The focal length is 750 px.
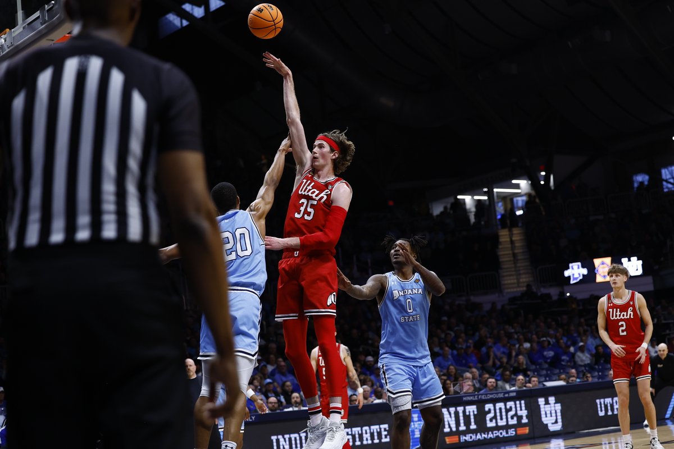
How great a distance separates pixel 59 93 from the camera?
198 centimetres

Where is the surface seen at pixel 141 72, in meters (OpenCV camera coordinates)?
(-0.53, -0.42, 2.05)

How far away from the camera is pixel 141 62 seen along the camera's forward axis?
81.7 inches

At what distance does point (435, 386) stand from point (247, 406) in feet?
23.7

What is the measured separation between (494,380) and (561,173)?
18.6m

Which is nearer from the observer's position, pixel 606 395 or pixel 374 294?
pixel 374 294

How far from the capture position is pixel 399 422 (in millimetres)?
6738

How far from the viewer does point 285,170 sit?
1224 inches

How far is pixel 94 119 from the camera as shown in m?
1.96

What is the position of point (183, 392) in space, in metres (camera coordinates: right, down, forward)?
(-0.40, 0.44, 1.97)

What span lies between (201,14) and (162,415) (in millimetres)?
24677

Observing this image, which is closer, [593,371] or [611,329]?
[611,329]

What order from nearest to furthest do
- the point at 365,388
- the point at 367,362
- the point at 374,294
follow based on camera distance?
the point at 374,294 → the point at 365,388 → the point at 367,362

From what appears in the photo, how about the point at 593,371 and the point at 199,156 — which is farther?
the point at 593,371

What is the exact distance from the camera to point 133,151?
1.99 m

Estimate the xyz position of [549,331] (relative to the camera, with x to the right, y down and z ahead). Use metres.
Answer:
(6.09, 3.08, 21.48)

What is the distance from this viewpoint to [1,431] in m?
9.92

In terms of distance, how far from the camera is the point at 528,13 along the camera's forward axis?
22344 mm

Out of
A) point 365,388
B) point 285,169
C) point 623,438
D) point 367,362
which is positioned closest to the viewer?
point 623,438

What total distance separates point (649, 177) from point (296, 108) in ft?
90.2

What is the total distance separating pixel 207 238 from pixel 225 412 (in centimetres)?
48

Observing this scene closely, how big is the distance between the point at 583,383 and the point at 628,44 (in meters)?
10.4

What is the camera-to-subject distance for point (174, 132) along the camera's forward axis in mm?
2045
